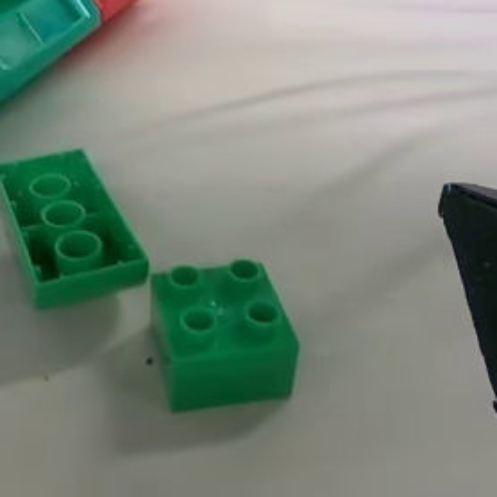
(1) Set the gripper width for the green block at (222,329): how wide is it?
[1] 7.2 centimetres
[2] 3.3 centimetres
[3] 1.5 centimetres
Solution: 2
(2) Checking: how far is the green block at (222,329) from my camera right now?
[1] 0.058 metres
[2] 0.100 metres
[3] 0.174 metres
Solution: 3
